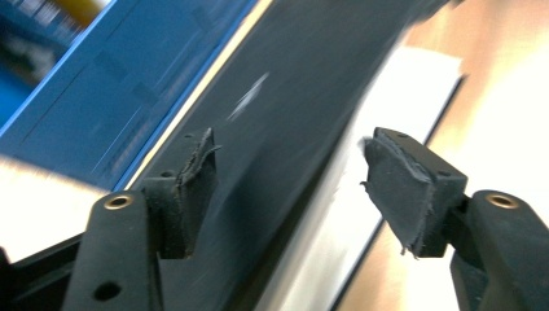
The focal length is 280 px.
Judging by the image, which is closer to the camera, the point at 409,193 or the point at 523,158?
the point at 409,193

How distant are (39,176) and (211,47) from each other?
0.696 feet

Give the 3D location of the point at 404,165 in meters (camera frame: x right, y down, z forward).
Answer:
(0.037, 0.003, 0.080)

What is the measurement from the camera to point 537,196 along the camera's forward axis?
0.158m

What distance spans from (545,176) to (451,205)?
14.2cm

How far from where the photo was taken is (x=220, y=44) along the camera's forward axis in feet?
0.875

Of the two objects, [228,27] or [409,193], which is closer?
[409,193]

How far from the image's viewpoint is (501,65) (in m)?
0.192

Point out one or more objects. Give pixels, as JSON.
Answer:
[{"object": "white page block", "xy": [361, 169]}, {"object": "dark cover", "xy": [285, 117]}]

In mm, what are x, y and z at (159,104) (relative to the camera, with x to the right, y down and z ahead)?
(-98, -44, 240)

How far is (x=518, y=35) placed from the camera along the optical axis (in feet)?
0.644

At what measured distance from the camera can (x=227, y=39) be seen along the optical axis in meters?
0.269

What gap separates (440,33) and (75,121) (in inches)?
10.72

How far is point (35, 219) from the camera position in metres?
0.254

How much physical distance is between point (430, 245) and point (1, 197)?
374 millimetres

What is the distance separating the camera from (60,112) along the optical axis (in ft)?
0.586

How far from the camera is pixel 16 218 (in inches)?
10.32
